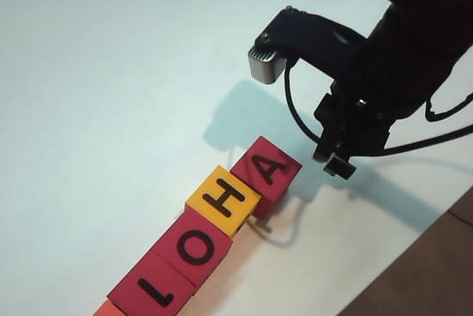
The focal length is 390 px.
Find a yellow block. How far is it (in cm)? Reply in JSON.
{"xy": [223, 198], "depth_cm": 35.1}
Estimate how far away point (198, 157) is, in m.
0.423
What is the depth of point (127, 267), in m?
0.368
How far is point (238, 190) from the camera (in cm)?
35.7
